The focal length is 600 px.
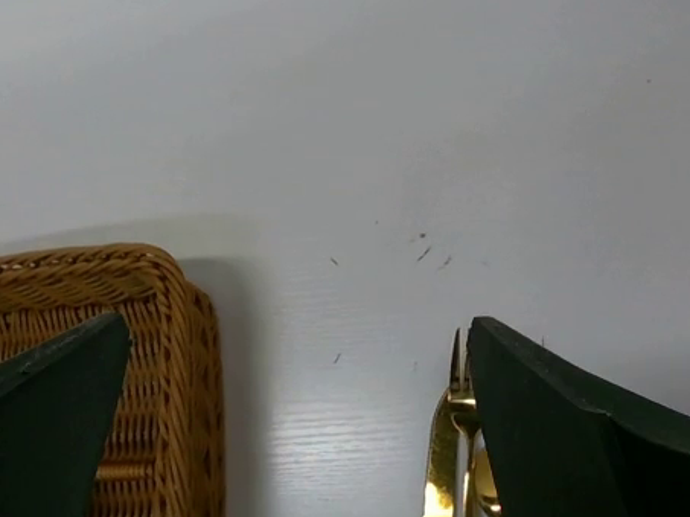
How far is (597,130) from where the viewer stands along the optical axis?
353 millimetres

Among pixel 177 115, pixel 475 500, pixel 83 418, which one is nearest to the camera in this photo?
pixel 83 418

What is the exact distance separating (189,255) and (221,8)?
19.7 cm

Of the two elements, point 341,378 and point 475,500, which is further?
point 341,378

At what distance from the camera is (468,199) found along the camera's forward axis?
36.1 centimetres

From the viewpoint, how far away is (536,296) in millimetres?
336

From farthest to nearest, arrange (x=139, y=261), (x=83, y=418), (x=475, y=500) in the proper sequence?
1. (x=139, y=261)
2. (x=475, y=500)
3. (x=83, y=418)

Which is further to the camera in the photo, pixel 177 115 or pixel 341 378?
pixel 177 115

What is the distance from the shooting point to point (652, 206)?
333 millimetres

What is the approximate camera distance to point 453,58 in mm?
389

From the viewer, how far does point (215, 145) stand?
0.418 metres

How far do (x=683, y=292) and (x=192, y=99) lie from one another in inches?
13.35

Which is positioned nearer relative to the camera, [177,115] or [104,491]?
[104,491]

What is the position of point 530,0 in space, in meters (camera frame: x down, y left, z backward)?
(-0.166, -0.119, -0.387)

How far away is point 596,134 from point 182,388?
0.897 ft

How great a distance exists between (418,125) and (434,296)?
0.111 metres

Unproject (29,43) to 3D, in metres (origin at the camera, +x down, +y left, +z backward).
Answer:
(-0.185, 0.271, -0.496)

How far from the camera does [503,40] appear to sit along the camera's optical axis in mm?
384

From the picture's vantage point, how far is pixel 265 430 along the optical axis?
1.164ft

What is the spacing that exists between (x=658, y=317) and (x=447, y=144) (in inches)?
6.06

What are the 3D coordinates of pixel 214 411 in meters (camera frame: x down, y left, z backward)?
(0.090, 0.078, -0.351)

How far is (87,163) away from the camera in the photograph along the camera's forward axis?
0.444 metres

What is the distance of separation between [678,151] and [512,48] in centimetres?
11.7
